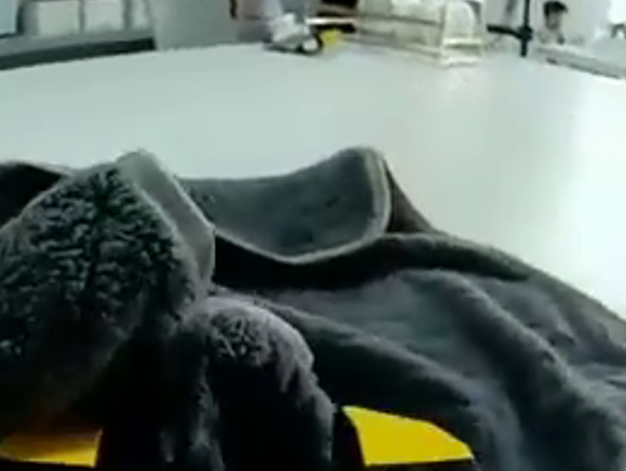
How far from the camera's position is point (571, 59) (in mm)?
2907

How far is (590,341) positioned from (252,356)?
185 millimetres

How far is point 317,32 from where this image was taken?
110.3 centimetres

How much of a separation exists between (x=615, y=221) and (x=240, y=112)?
0.415 m

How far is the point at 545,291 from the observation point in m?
0.258

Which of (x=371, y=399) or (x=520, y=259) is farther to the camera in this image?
(x=520, y=259)

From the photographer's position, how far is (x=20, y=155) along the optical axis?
39.5 centimetres

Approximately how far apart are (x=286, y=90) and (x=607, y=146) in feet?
1.502

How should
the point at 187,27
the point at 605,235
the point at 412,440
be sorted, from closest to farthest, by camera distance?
the point at 412,440 → the point at 605,235 → the point at 187,27

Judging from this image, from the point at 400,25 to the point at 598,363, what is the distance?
110.5 centimetres

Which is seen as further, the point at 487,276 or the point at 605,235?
the point at 605,235

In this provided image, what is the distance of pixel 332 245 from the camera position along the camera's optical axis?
255mm

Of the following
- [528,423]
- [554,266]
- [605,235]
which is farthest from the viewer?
[605,235]

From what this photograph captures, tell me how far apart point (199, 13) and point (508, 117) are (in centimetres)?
137.8

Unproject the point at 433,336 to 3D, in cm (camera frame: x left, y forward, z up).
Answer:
(-5.4, 21.9, -4.5)

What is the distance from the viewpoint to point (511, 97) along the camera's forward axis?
2.735 ft

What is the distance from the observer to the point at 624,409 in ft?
0.534

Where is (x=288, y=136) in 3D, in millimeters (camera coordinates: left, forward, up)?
(23, 500, 97)

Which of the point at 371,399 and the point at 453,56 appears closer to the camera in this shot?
the point at 371,399

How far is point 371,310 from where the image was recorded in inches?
9.22

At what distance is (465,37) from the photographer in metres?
1.182

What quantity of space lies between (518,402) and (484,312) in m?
0.057

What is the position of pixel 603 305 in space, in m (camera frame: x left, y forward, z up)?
(-0.160, 0.246, -0.040)
